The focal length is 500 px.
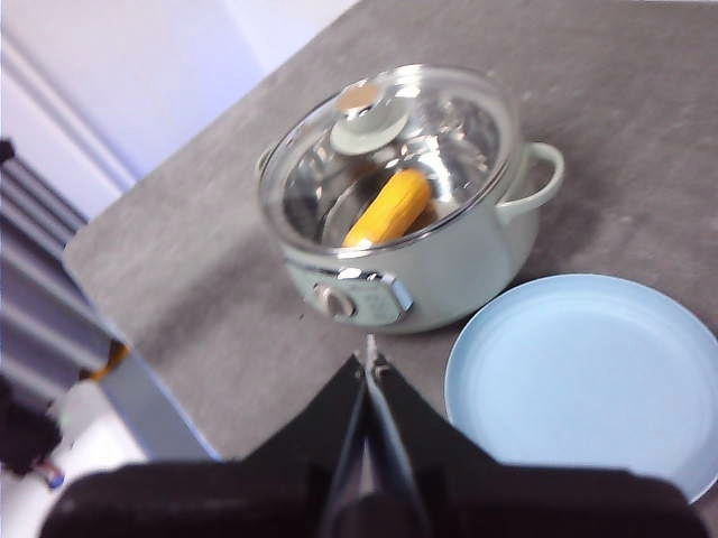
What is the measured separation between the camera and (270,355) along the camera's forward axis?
1.710 ft

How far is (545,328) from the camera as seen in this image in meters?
0.425

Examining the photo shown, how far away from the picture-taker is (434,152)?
19.98 inches

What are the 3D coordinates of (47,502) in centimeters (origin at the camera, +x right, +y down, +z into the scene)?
(-33.3, 24.5, 52.5)

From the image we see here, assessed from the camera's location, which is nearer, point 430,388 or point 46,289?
point 430,388

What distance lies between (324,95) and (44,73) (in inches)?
33.62

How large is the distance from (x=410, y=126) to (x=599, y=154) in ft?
0.669

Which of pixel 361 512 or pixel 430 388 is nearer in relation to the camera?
pixel 361 512

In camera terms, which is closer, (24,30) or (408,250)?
(408,250)

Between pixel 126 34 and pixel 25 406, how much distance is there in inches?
41.14

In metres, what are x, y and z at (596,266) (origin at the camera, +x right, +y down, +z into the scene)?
(0.203, -0.001, 0.453)

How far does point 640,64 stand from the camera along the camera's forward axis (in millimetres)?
592

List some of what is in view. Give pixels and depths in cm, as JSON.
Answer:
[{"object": "corn", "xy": [387, 209], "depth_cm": 46.8}]

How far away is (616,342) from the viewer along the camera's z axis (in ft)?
1.306

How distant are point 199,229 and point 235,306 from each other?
6.90 inches

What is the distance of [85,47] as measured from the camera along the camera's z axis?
1.237m

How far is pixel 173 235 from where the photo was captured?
713mm

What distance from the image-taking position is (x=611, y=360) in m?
0.391
